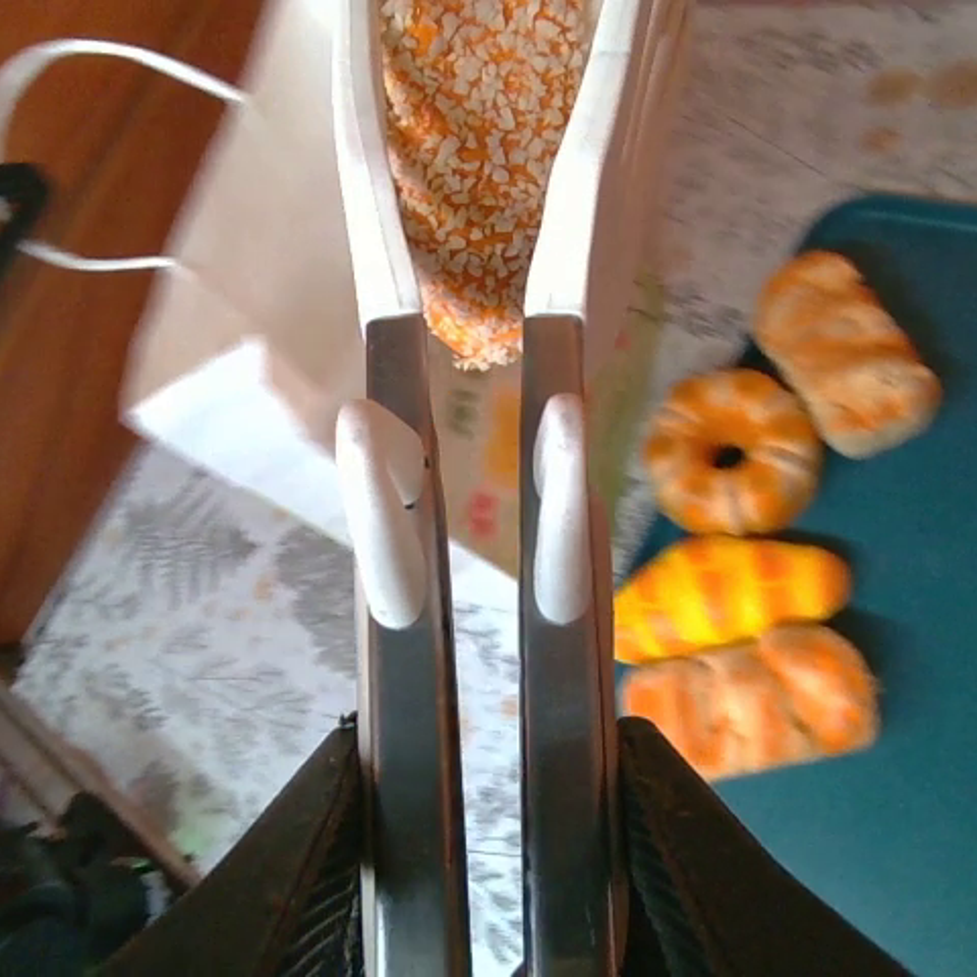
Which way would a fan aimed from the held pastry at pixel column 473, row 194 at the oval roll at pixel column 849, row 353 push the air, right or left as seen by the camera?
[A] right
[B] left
[A]

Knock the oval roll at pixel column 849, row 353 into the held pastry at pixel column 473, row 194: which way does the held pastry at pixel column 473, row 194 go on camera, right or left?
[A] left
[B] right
[A]

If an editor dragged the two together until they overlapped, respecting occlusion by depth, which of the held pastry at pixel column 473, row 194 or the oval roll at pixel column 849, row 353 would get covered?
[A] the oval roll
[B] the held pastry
[A]

